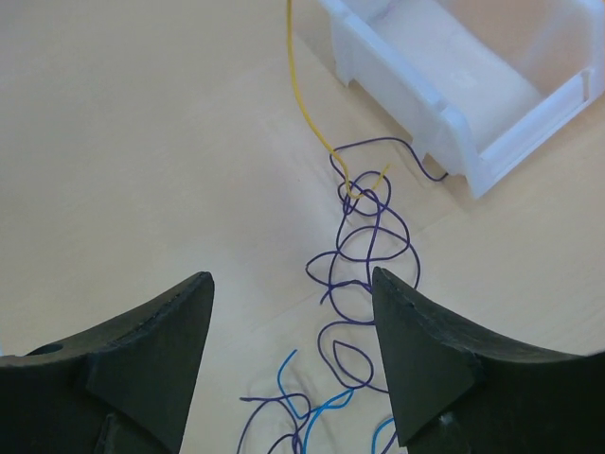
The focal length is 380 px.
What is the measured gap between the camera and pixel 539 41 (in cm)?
26.4

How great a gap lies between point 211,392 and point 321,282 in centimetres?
11.9

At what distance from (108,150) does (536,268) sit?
14.53 inches

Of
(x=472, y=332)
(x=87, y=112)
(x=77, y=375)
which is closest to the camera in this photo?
(x=77, y=375)

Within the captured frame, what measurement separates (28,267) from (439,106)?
1.174 feet

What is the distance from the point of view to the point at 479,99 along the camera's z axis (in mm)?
299

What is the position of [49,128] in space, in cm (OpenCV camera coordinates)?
(-24.0, -9.4, 35.4)

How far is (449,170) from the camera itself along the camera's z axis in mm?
287

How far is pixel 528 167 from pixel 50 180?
0.410 m

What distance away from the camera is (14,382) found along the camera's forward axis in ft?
0.157

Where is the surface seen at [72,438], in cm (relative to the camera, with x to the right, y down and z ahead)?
(-3.9, 3.6, 6.3)

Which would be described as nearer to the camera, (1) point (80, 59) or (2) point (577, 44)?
(2) point (577, 44)

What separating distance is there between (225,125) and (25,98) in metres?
0.211

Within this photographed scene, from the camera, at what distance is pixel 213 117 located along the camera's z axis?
33.2 centimetres

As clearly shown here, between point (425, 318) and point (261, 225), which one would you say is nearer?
point (425, 318)

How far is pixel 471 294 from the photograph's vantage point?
0.897 ft

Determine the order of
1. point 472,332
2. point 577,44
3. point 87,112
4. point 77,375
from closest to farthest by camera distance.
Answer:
point 77,375 → point 472,332 → point 577,44 → point 87,112

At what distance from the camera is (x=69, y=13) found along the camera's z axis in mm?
378

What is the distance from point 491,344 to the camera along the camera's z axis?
0.074m

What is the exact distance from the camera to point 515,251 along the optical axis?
0.275 metres

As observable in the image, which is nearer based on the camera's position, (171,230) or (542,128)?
(542,128)

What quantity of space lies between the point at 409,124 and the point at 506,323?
16.2cm

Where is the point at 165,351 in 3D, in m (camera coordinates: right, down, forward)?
(-0.036, 0.032, 0.097)
